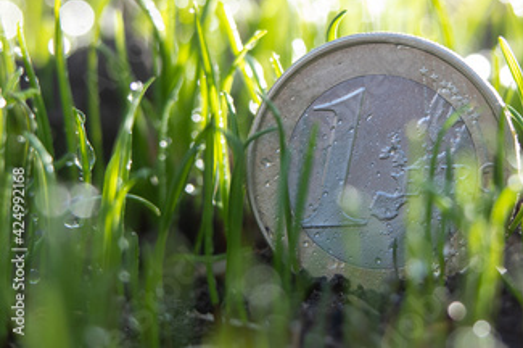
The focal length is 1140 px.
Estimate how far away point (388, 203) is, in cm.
9.7
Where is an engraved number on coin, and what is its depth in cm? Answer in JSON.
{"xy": [338, 163], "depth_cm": 9.8}
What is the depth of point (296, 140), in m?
0.10
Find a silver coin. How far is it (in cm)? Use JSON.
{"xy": [370, 150], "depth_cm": 9.8}
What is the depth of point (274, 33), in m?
0.12
